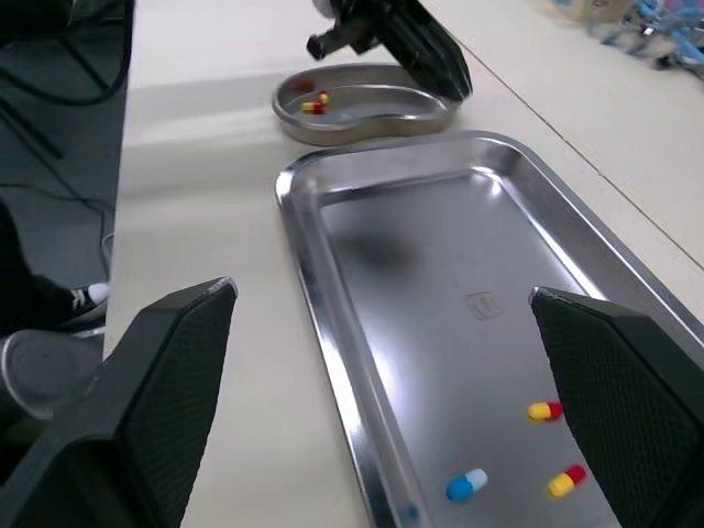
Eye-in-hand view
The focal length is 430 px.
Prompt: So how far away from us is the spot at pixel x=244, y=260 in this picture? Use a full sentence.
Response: Relative to the camera, the spot at pixel x=244, y=260 sits at a depth of 0.290 metres.

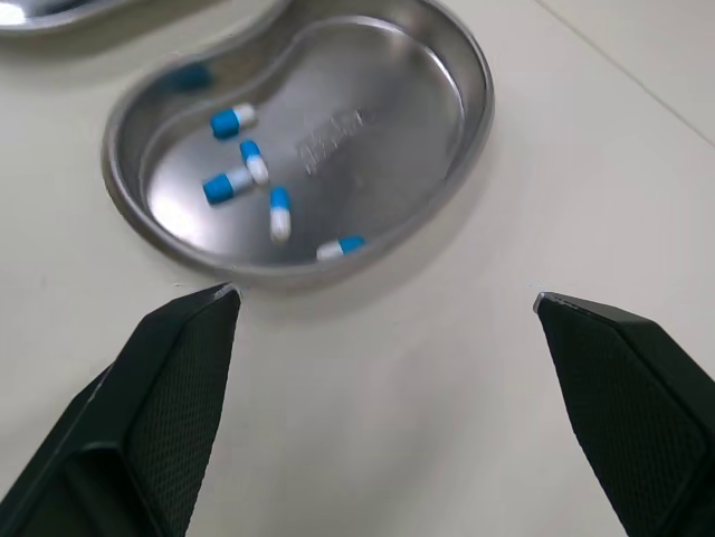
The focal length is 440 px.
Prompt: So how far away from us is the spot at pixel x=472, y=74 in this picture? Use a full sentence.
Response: Relative to the camera, the spot at pixel x=472, y=74 sits at a depth of 0.202 metres.

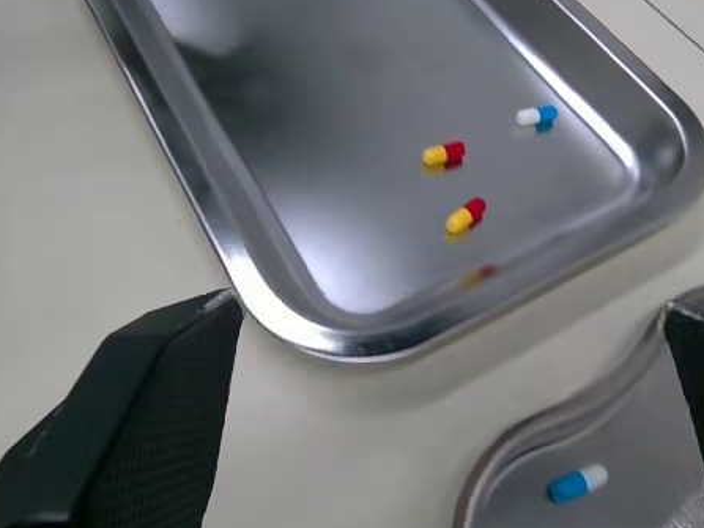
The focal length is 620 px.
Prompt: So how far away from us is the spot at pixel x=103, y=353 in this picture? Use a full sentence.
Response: Relative to the camera, the spot at pixel x=103, y=353 sits at a depth of 0.075 metres.

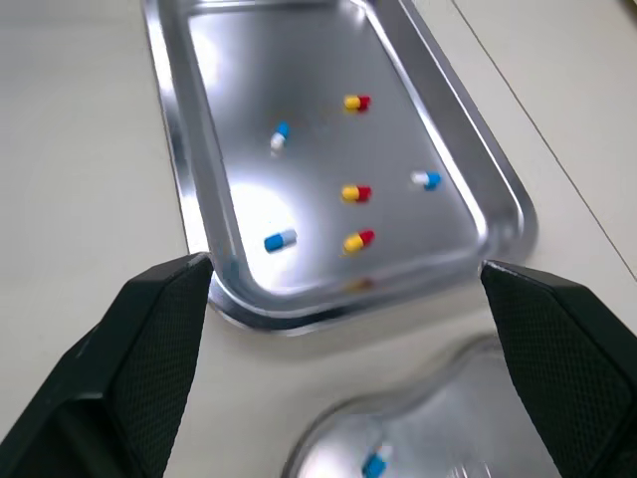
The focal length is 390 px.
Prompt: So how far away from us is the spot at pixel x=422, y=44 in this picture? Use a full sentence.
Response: Relative to the camera, the spot at pixel x=422, y=44 sits at a depth of 0.292 metres.

